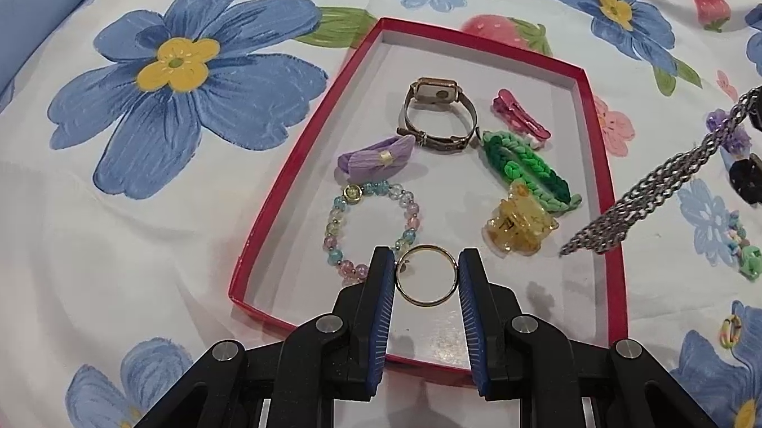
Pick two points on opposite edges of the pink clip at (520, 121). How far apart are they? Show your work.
Real size ≈ 5.6 cm
Edge pixels: (496, 96), (543, 144)
Size in pixels = √((543 - 496)² + (144 - 96)²) = 67 px
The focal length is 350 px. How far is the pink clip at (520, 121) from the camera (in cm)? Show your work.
Depth = focal length × real size / size in pixels = 350 × 5.6 / 67 = 29.3 cm
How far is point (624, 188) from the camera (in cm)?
26.7
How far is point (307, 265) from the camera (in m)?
0.184
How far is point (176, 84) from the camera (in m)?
0.232
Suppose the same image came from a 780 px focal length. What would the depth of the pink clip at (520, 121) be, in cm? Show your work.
Depth = focal length × real size / size in pixels = 780 × 5.6 / 67 = 65.2 cm
